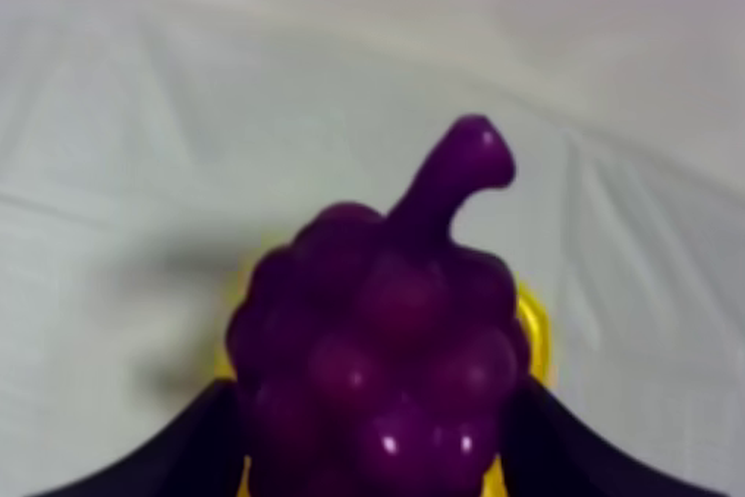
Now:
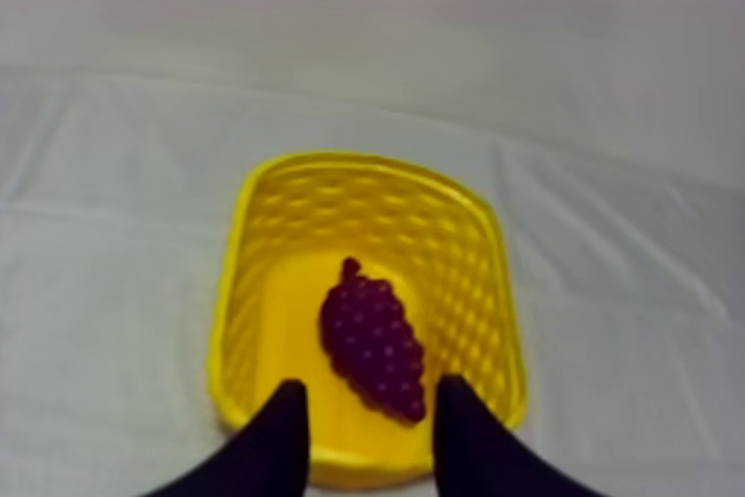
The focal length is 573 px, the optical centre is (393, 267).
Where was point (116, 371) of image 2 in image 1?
[100, 414]
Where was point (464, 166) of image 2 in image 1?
[531, 167]
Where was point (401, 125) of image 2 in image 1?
[467, 94]
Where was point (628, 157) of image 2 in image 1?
[716, 173]
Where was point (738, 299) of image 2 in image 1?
out of view
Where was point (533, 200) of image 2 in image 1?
[599, 224]
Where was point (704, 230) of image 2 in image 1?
out of view
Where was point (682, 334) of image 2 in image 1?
[703, 409]
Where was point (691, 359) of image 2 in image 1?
[702, 439]
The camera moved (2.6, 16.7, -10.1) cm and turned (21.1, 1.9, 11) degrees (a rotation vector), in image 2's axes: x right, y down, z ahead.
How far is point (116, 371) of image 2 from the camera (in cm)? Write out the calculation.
Match in image 1: (100, 414)
Lens distortion: too large to triangulate
Depth by eye ≈ 35.9 cm
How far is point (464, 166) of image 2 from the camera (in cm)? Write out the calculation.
Match in image 1: (531, 167)
Lens distortion: small
Without the rotation = (531, 167) rotated by (-21.1, -1.9, -11) degrees = (509, 356)
Shift in y = 356 - 166 = 190 px
Pixels from centre = 356 - 267 = 89 px
Depth = (focal length * move down - pixels from centre * move ahead) / shift = (573 * 16.7 - 89 * (-10.1)) / 190 = (9569.1 - (-898.9)) / 190 = 10468 / 190 = 55.1 cm
